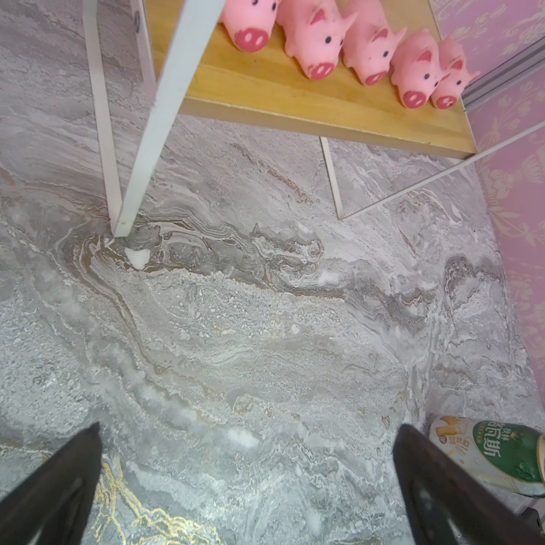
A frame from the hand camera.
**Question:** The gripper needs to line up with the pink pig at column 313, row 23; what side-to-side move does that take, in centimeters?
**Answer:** Right 3 centimeters

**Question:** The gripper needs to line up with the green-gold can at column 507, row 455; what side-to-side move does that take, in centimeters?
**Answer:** Right 28 centimeters

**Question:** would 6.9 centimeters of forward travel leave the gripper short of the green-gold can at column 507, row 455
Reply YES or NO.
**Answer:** YES

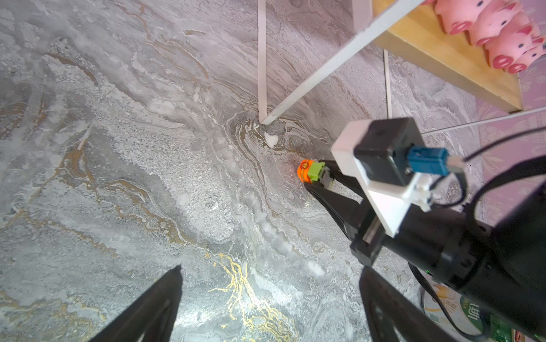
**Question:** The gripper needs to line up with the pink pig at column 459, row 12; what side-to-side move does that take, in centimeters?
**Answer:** Right 13 centimeters

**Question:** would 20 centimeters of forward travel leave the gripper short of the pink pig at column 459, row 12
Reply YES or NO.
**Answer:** NO

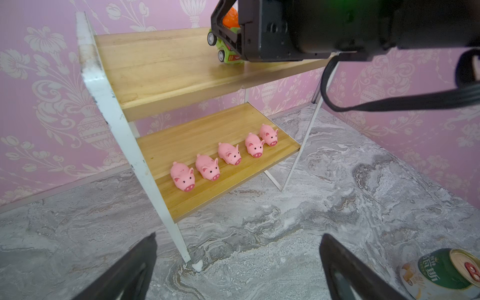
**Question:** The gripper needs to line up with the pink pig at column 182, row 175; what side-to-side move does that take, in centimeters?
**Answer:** Left 9 centimeters

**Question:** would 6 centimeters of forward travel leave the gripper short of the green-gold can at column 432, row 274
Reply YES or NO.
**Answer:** YES

